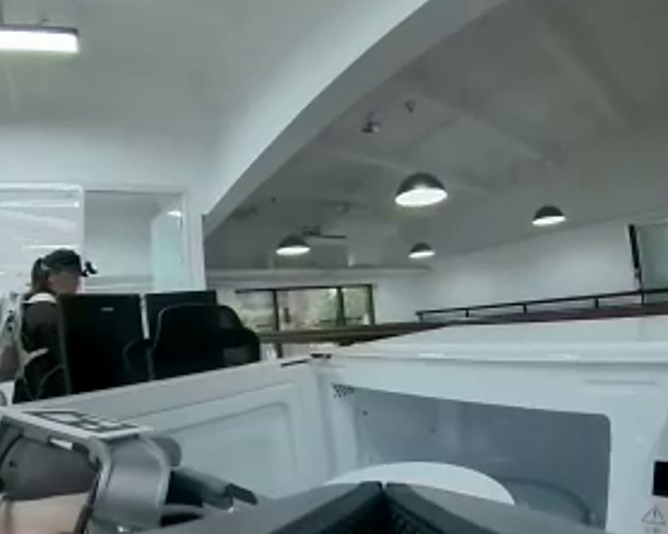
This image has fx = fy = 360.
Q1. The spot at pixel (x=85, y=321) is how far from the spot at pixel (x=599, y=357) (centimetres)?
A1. approx. 159.2 centimetres

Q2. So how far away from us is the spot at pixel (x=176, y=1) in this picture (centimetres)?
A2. approx. 261.0 centimetres

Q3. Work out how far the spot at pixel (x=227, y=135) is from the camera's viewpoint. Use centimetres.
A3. approx. 307.8 centimetres

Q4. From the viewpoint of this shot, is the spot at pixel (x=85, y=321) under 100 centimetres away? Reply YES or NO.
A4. NO

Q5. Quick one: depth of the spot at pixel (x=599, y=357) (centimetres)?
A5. approx. 16.8 centimetres

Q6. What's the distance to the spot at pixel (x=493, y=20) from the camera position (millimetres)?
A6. approx. 2876 millimetres

